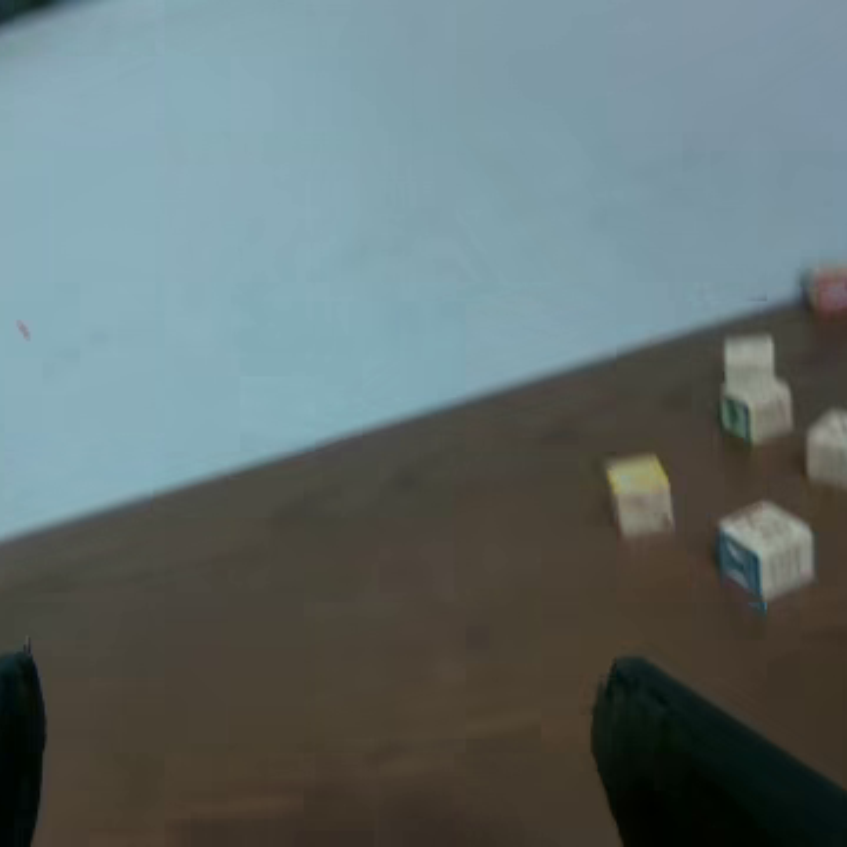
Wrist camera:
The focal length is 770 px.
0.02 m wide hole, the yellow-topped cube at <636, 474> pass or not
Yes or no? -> No.
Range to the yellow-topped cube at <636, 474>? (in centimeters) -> The yellow-topped cube at <636, 474> sits about 44.3 cm away.
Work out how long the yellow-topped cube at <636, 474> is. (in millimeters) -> I'd guess 44 mm.
